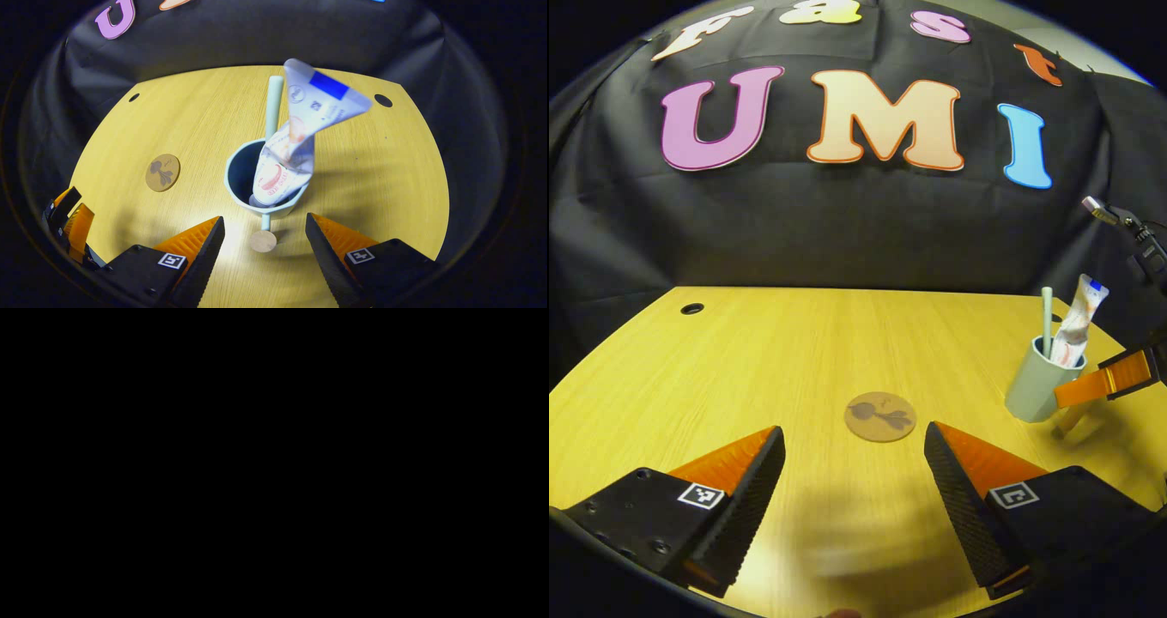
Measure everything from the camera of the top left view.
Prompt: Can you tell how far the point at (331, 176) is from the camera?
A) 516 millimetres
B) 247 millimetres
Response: B

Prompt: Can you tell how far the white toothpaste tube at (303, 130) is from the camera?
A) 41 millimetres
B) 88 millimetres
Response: B

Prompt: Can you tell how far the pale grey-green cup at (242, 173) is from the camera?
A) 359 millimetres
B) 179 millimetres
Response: B

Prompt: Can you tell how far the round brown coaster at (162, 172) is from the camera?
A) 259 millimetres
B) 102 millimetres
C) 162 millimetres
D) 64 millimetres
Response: A

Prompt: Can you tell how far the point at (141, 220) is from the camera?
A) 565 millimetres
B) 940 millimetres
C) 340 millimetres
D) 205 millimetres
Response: D

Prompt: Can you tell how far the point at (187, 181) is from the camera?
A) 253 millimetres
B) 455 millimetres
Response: A

